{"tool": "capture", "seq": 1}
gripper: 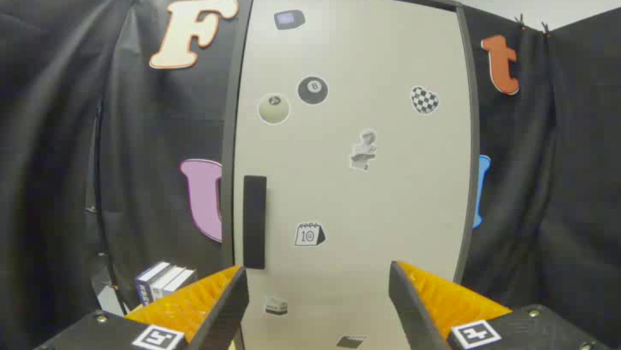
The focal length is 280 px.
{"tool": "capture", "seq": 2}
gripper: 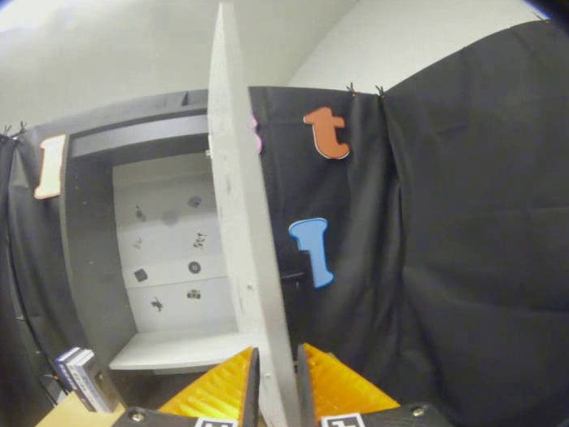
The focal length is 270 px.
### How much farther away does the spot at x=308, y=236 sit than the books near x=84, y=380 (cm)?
23.8cm

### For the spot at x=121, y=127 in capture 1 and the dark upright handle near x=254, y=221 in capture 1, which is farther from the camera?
the spot at x=121, y=127 in capture 1

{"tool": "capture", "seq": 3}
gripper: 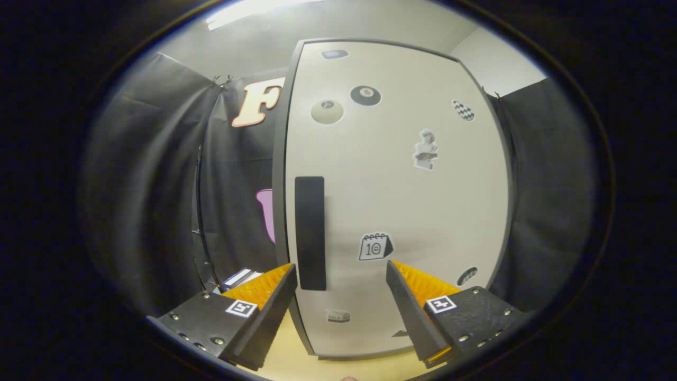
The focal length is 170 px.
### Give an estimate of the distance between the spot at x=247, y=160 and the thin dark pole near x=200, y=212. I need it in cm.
38.4cm

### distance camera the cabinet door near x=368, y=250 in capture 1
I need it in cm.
38.4cm

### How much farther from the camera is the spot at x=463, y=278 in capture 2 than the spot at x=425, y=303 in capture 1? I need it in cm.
27.0cm

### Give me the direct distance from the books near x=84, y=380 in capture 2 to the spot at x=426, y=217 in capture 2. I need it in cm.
64.4cm

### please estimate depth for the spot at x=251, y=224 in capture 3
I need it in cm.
66.1cm

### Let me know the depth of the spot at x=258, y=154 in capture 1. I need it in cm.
36.9cm

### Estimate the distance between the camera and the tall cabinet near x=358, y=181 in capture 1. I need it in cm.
37.5cm

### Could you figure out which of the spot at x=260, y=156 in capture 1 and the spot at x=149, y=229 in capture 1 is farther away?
the spot at x=149, y=229 in capture 1

